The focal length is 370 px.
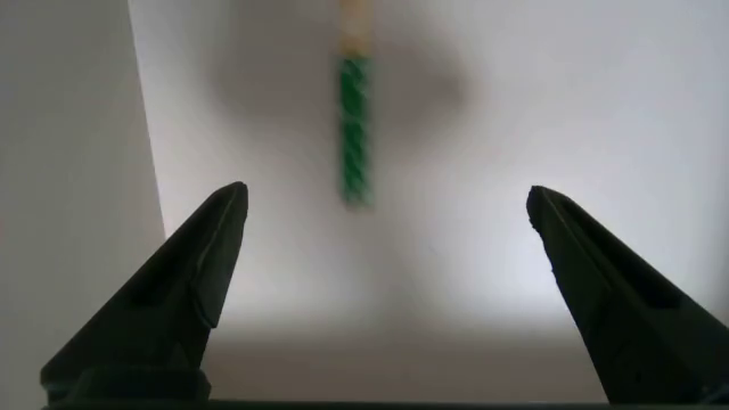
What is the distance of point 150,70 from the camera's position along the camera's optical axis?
0.622 feet

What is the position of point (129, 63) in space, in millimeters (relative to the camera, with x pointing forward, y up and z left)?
(183, 70, 116)

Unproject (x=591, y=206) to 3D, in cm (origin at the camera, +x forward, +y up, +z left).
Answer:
(20.5, -0.1, -12.7)

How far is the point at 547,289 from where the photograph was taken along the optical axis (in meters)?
0.22

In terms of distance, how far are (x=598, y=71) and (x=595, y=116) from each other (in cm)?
2.3

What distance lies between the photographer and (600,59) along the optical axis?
180mm

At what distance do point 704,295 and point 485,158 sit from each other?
15.8 cm

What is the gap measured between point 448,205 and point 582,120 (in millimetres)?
82

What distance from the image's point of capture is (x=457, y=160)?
200mm

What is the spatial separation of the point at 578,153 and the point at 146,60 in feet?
0.76

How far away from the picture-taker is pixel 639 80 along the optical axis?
0.18 metres

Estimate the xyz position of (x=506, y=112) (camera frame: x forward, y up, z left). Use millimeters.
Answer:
(192, 48, -74)

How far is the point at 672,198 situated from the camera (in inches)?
7.93

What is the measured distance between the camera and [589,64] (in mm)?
181

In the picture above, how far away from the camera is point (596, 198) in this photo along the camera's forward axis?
20.4 centimetres

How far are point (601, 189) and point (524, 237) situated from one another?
4.8 cm

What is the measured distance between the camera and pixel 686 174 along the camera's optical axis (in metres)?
0.20

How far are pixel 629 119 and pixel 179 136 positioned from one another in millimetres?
236
